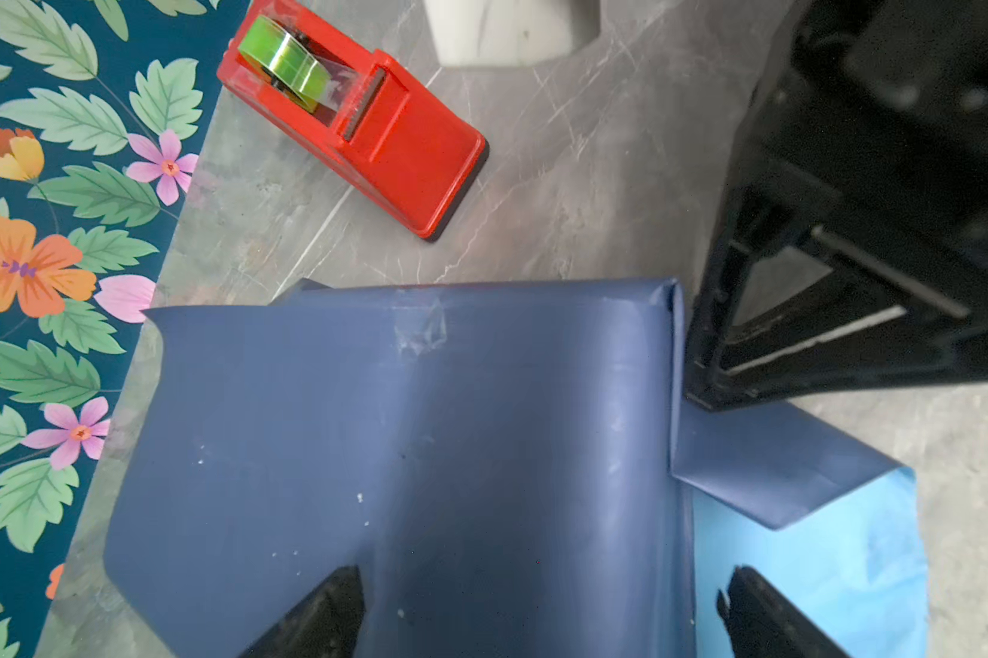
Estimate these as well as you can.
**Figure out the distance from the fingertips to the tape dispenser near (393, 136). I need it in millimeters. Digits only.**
187

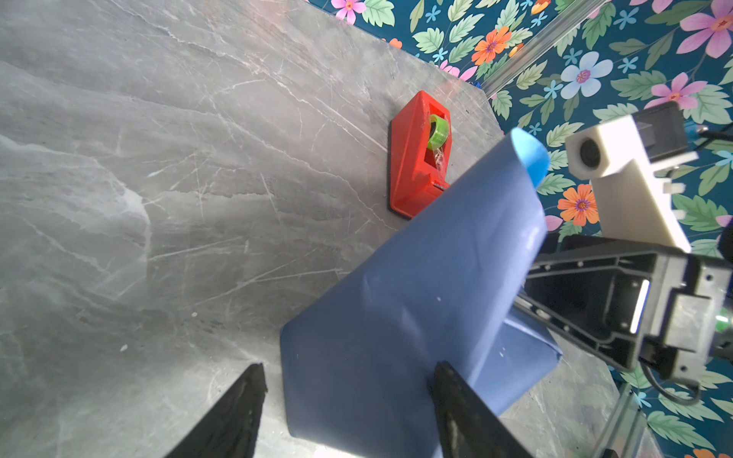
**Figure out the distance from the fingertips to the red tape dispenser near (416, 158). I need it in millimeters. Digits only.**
268

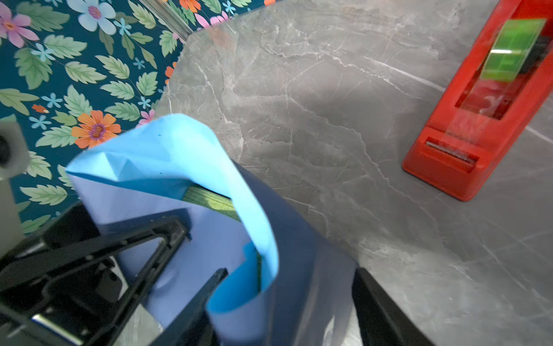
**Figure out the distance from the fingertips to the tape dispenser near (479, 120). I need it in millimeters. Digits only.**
174

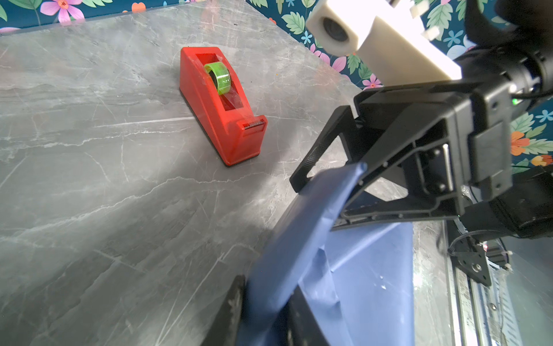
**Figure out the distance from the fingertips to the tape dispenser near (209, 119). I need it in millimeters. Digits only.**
221

